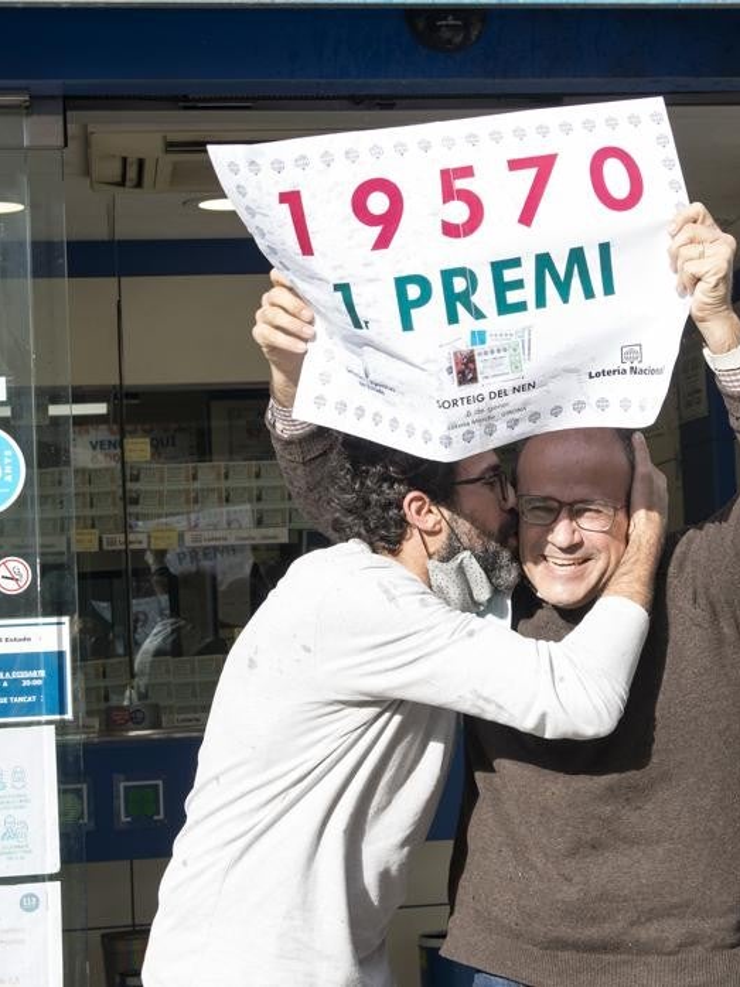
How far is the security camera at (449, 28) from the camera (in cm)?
352.1
